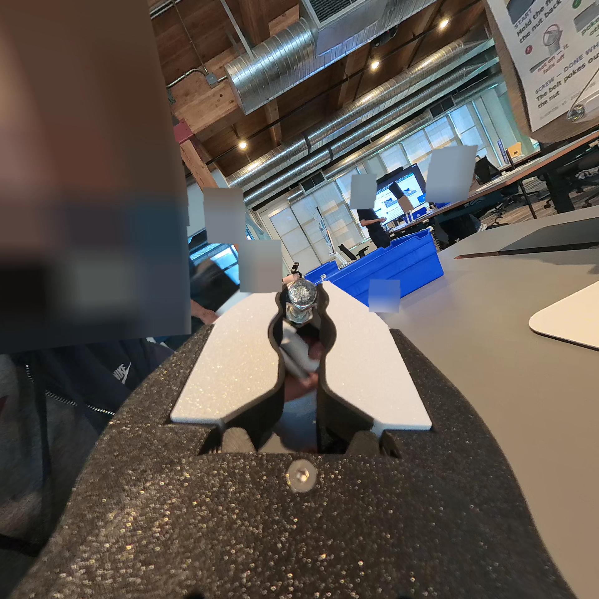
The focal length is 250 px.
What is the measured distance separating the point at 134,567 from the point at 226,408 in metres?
0.031

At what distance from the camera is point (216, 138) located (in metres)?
3.993

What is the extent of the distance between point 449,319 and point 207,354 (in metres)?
0.348

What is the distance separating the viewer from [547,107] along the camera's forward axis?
0.804 ft

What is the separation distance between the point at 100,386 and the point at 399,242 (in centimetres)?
65.8

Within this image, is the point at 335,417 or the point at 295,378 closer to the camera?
the point at 335,417

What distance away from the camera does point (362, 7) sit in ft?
6.966

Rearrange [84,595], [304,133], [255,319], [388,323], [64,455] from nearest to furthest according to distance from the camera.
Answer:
1. [84,595]
2. [255,319]
3. [64,455]
4. [388,323]
5. [304,133]

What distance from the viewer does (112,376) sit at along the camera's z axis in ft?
0.948

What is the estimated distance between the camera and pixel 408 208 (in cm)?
345.2

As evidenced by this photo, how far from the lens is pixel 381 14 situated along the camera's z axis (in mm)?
2291

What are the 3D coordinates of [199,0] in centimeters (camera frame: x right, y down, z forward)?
(-90.5, -270.1, 226.7)

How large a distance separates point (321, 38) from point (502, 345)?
3.043 metres

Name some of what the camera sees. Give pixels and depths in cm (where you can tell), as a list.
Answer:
- grey table (486, 340): 25.8 cm
- dark mat (551, 240): 40.6 cm
- dark jacket (81, 389): 26.0 cm
- nut (296, 316)

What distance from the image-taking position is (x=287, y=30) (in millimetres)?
2221

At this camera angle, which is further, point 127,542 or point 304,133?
point 304,133

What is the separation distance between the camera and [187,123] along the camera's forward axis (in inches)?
114.83

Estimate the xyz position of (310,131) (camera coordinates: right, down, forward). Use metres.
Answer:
(0.202, -2.973, 4.455)
